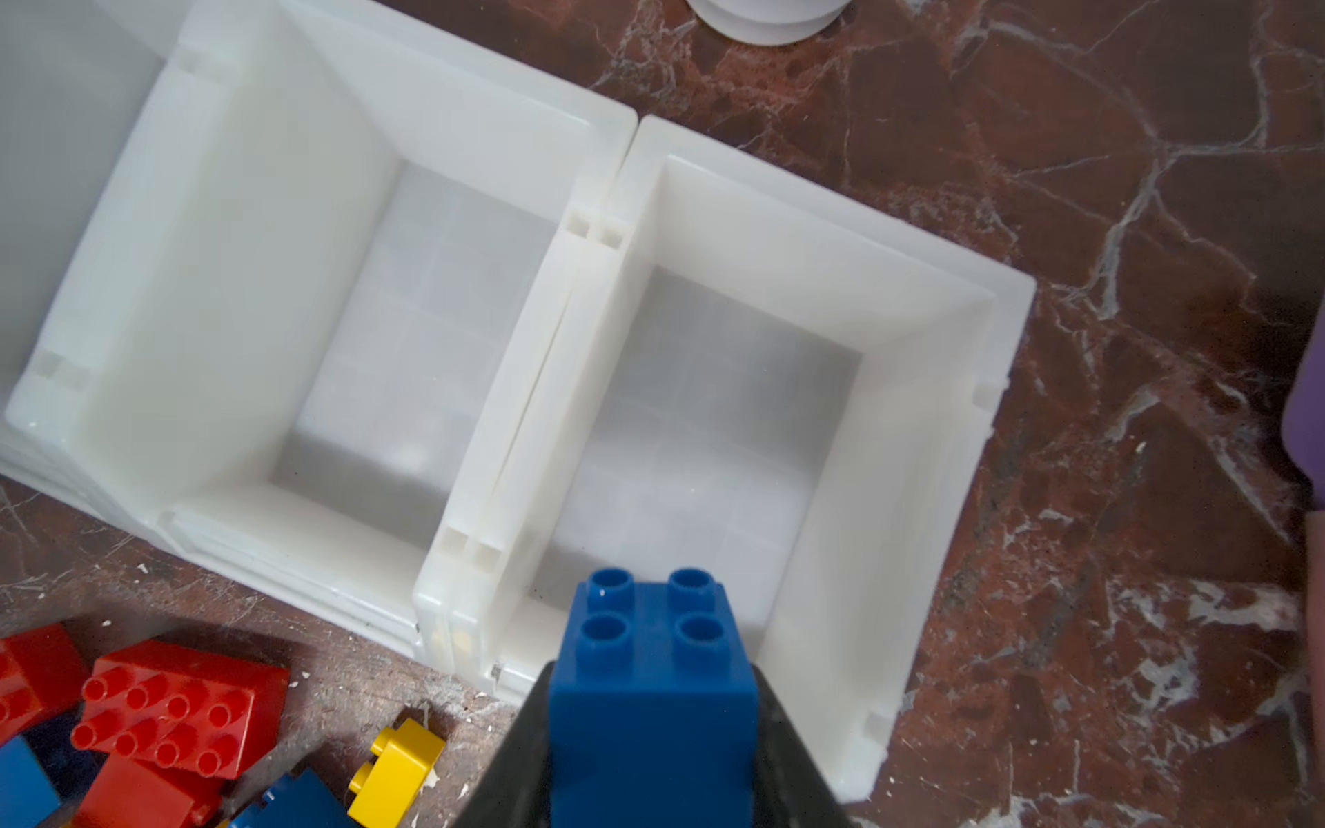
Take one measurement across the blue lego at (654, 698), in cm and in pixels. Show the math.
Actual size ≈ 3.2 cm
Opposite edges: (548, 698), (758, 698)
Apparent size = 758 - 548 = 210 px
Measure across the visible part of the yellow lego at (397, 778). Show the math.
Actual size ≈ 2.3 cm
Opposite edges: (369, 762), (419, 791)
Apparent size = √((419 - 369)² + (791 - 762)²) = 58 px
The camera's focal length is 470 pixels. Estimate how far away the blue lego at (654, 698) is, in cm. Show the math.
Depth = focal length · actual size / apparent size = 470 · 3.2 / 210 = 7.2 cm
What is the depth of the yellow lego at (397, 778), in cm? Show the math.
Depth = focal length · actual size / apparent size = 470 · 2.3 / 58 = 18.6 cm
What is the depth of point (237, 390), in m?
0.169
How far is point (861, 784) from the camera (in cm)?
12.3
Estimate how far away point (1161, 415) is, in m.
0.208
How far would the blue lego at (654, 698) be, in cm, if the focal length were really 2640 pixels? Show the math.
Depth = focal length · actual size / apparent size = 2640 · 3.2 / 210 = 40.2 cm
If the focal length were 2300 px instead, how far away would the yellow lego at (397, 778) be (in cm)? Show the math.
Depth = focal length · actual size / apparent size = 2300 · 2.3 / 58 = 91.2 cm
